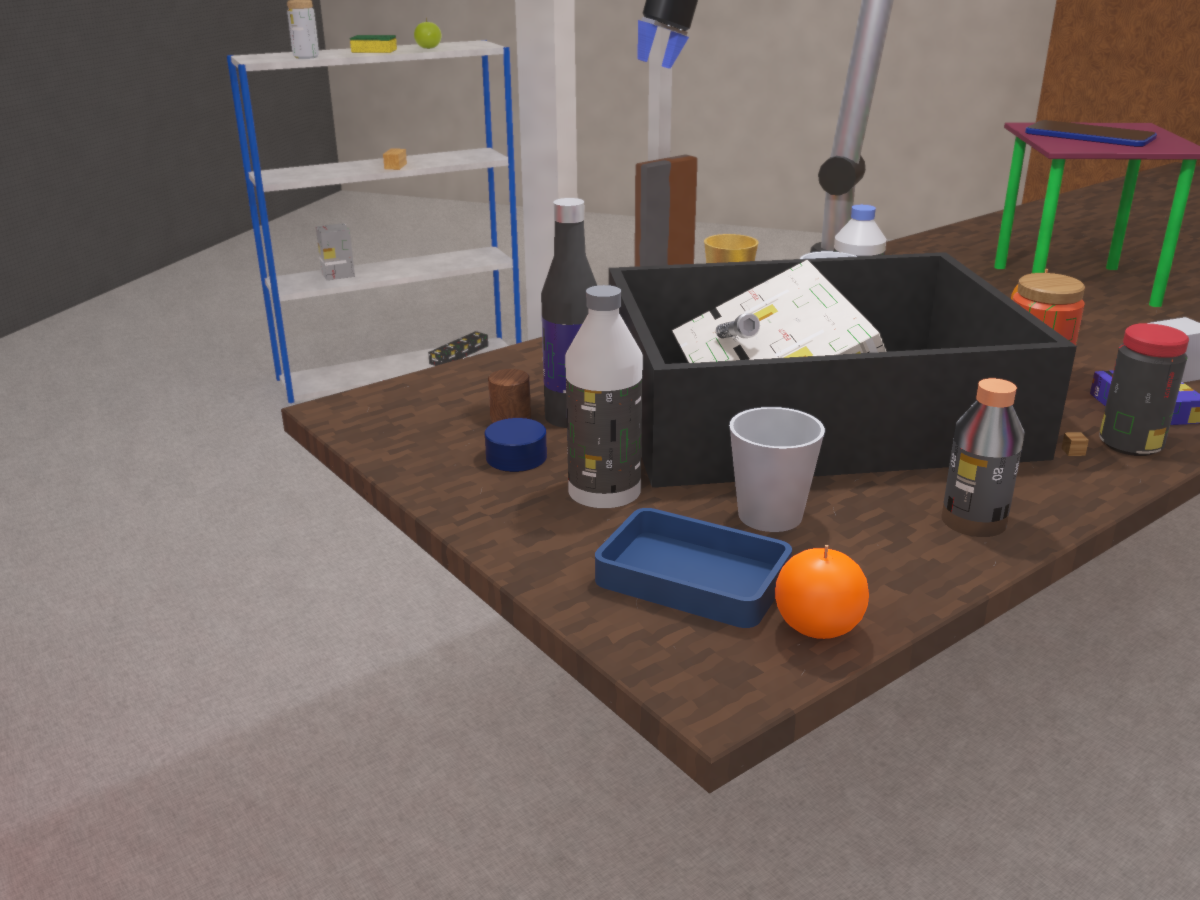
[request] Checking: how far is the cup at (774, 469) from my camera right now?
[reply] 0.92 metres
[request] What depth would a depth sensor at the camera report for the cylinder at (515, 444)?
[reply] 1.05 metres
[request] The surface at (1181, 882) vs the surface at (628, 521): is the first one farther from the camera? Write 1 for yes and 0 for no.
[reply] 1
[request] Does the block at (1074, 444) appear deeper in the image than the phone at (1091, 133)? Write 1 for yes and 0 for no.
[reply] 0
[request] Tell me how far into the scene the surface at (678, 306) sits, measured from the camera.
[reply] 1.26 metres
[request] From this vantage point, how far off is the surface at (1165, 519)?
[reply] 2.32 metres
